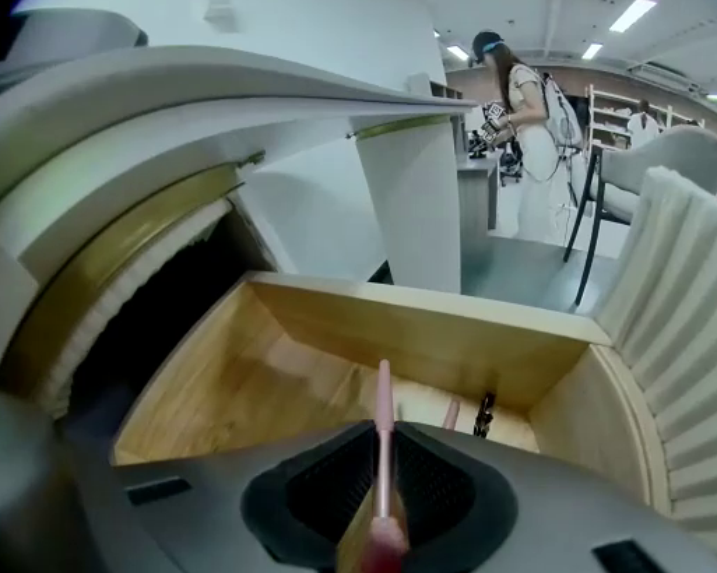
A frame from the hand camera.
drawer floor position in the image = <278, 368>
